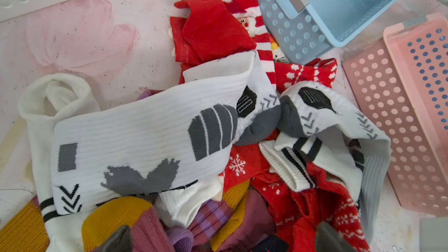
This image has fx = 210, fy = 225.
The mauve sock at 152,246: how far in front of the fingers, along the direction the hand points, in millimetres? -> 37 millimetres
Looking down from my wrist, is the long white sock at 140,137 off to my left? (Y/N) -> Y
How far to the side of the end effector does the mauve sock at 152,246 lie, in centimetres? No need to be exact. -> 5 centimetres to the left
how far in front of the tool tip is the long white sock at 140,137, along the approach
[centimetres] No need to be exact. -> 10 centimetres
